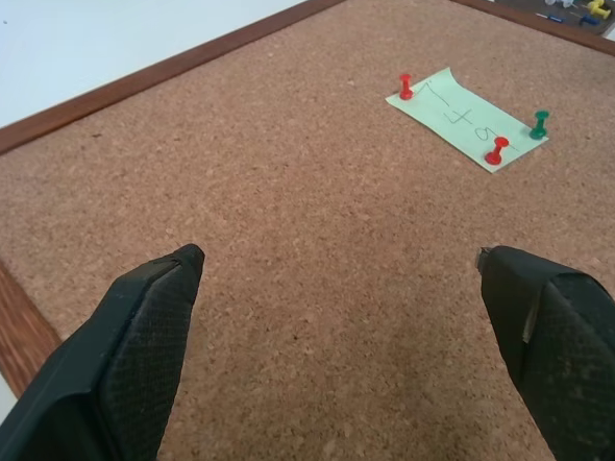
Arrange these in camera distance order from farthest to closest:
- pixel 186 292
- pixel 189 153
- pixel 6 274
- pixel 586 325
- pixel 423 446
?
pixel 189 153
pixel 6 274
pixel 423 446
pixel 186 292
pixel 586 325

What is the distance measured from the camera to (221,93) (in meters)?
0.233

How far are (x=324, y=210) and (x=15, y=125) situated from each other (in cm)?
16.3

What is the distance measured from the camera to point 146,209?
174 millimetres

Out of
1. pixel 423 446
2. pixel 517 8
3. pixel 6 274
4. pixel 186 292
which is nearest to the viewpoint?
pixel 186 292

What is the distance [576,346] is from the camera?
6.6cm

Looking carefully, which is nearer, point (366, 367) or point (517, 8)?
point (366, 367)

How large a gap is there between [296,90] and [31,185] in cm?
14.3

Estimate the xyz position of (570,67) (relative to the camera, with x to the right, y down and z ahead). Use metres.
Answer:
(0.175, -0.109, 0.270)

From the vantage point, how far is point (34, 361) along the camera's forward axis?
128 millimetres

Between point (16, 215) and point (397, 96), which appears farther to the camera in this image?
point (397, 96)

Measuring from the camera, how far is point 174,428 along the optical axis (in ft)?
0.395

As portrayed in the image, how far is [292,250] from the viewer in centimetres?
16.3

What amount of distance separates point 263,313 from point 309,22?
0.236m

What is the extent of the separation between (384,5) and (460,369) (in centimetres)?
29.0

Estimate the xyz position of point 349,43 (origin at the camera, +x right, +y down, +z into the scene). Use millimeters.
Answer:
(29, -127, 277)

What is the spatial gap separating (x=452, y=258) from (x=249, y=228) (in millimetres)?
83

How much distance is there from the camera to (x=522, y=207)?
184 millimetres

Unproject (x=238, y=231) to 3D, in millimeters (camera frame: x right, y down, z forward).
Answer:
(-28, 0, 169)

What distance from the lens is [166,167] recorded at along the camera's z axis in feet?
0.628

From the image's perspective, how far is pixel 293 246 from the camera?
16.4 centimetres

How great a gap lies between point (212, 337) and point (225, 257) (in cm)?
3.3
